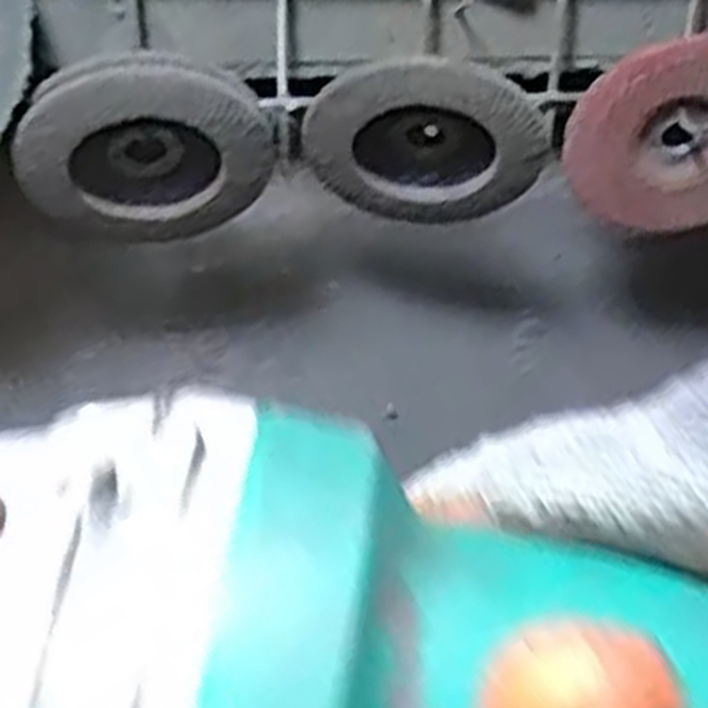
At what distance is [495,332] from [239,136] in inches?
7.51

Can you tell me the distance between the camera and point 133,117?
446mm

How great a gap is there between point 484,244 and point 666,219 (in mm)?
89

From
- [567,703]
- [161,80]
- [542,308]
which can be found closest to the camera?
[567,703]

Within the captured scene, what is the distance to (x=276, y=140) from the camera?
18.80 inches

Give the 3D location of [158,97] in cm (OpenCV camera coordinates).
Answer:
(-6.8, -8.9, 44.2)

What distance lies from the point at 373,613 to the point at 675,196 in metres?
0.389

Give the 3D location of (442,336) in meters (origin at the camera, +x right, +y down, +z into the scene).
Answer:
(0.043, -0.008, 0.598)

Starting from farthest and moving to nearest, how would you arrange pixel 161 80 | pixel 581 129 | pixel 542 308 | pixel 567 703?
pixel 542 308, pixel 581 129, pixel 161 80, pixel 567 703

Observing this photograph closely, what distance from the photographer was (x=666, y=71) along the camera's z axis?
466mm

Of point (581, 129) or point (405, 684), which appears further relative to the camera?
point (581, 129)

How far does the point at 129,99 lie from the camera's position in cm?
44.1

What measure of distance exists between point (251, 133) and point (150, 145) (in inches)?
1.54

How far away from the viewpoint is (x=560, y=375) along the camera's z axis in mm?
612

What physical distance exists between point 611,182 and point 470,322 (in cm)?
11.9

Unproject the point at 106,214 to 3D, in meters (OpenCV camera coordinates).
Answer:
(-0.095, -0.053, 0.485)

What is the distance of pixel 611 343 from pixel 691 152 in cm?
12.9

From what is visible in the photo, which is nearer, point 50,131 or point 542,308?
point 50,131

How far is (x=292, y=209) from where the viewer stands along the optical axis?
0.554 meters

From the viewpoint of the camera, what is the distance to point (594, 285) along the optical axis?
580mm

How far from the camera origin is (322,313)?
22.96 inches

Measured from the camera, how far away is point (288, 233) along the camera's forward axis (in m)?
0.559
